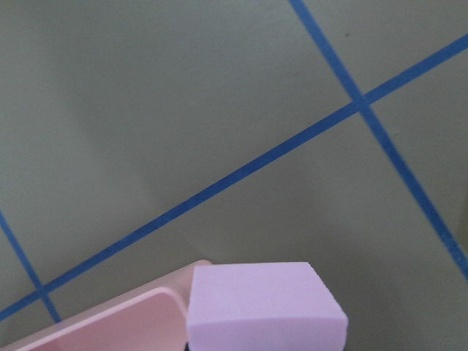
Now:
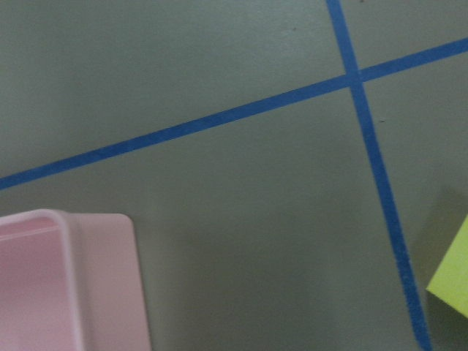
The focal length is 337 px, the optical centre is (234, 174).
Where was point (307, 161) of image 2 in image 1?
[339, 183]
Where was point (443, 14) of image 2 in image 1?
[429, 25]
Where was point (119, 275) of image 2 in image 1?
hidden
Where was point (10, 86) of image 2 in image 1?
[85, 179]
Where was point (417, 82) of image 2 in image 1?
[419, 92]
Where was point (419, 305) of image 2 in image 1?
out of view
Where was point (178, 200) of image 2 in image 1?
[240, 239]
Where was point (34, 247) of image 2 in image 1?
[139, 299]
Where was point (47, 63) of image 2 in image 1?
[108, 153]
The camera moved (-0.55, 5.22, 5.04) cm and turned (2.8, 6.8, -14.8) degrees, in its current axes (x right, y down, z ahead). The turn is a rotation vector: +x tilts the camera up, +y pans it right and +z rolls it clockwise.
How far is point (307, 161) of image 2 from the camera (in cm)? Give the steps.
Same point in image 1: (339, 183)
Lens distortion: small
Corrected for the turn = (339, 183) rotated by (-2.8, -6.8, 14.8) degrees = (290, 220)
Shift in y = 220 - 161 = 59 px
Pixels from centre = 220 - 174 = 46 px
Depth = (focal length * move down - pixels from centre * move ahead) / shift = (337 * 5.22 - 46 * 5.04) / 59 = (1759.14 - 231.84) / 59 = 1527.3 / 59 = 25.9 cm
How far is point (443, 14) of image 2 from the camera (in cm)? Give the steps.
Same point in image 1: (429, 25)
Lens distortion: small
Corrected for the turn = (429, 25) rotated by (-2.8, -6.8, 14.8) degrees = (403, 98)
Shift in y = 98 - 14 = 84 px
Pixels from centre = 98 - 174 = -76 px
Depth = (focal length * move down - pixels from centre * move ahead) / shift = (337 * 5.22 - (-76) * 5.04) / 84 = (1759.14 - (-383.04)) / 84 = 2142.18 / 84 = 25.5 cm
